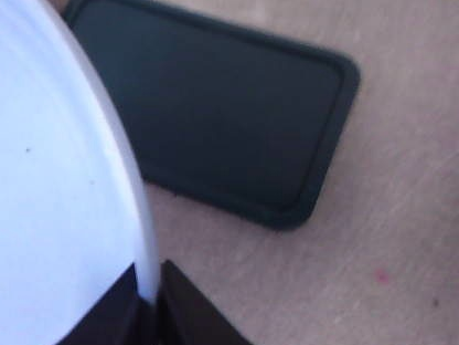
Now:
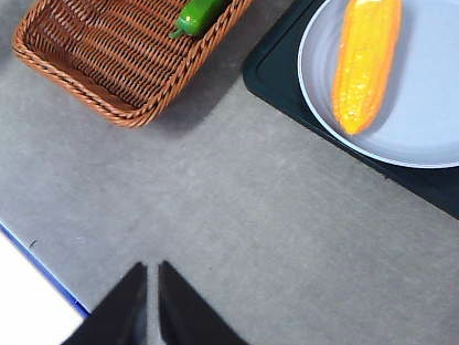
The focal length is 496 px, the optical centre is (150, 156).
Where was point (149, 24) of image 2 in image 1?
out of view
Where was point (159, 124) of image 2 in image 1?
out of view
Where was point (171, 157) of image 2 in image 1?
out of view
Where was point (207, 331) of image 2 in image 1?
on the gripper
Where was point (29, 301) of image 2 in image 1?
out of view
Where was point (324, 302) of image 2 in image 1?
out of view
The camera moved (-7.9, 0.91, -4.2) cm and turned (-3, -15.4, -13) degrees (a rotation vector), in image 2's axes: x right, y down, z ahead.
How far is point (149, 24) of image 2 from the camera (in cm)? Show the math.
Same point in image 1: out of view, so can't triangulate
Estimated depth: about 53.4 cm
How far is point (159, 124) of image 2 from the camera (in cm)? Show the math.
Same point in image 1: out of view, so can't triangulate
Estimated depth: about 49.7 cm
